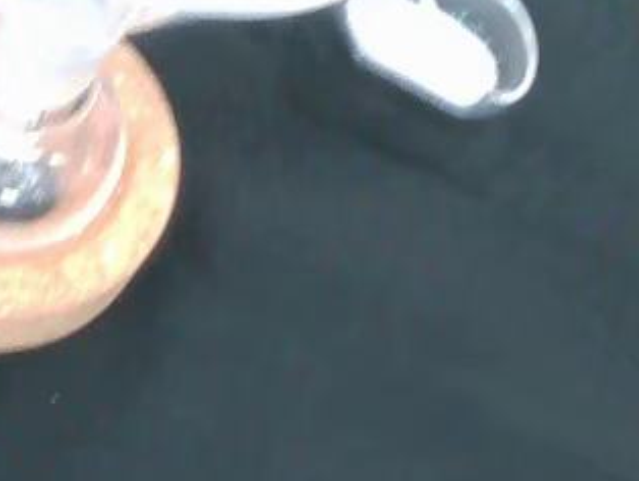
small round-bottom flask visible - 1
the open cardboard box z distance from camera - can't see any open cardboard box
